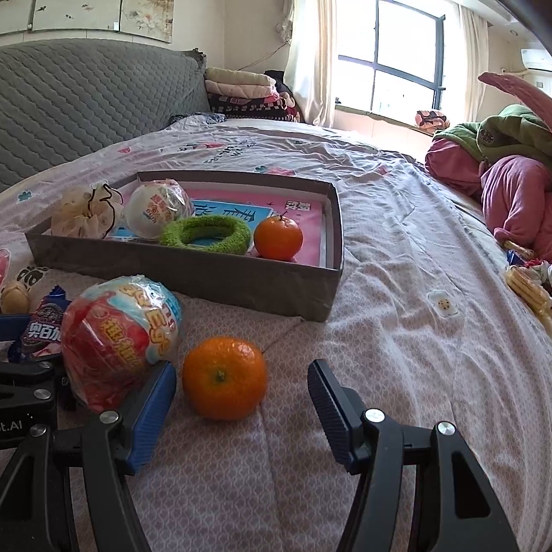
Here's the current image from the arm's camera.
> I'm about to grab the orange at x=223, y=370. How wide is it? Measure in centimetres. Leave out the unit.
3.7
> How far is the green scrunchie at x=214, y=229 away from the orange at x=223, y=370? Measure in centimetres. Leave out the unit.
15.1
